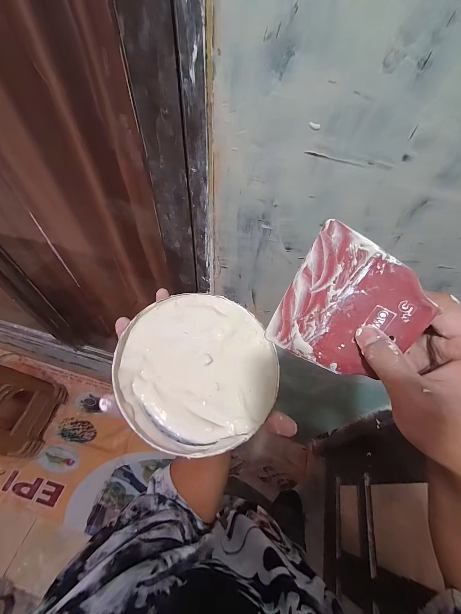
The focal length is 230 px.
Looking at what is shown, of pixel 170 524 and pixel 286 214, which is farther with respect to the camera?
pixel 286 214

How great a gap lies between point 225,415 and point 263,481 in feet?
4.34

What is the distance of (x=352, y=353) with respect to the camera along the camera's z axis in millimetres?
199

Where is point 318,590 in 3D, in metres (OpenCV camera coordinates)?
(0.116, 0.373, 0.304)

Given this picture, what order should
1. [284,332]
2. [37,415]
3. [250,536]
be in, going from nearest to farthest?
1. [284,332]
2. [250,536]
3. [37,415]

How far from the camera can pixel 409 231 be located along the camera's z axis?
1.083 ft

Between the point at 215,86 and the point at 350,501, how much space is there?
54.48 inches

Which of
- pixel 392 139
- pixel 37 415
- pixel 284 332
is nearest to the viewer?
pixel 284 332

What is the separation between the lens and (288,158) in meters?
0.30

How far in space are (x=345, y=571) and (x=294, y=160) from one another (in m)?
1.40

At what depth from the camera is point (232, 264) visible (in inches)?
18.53

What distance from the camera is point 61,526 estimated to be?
1.06 meters

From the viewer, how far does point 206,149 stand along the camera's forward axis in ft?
1.07

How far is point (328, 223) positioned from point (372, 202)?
0.17 meters

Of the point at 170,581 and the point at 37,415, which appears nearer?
the point at 170,581

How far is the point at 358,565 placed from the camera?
87.1 centimetres

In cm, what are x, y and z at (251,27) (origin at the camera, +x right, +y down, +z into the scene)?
(2.1, -27.6, 22.8)

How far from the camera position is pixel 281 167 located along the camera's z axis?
12.39 inches

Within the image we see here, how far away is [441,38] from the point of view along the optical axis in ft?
0.67

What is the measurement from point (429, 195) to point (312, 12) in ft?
0.76

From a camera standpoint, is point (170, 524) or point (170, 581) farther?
point (170, 524)

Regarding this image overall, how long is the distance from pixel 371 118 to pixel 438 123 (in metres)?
0.07

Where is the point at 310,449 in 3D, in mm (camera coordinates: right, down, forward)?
(430, 762, 1240)
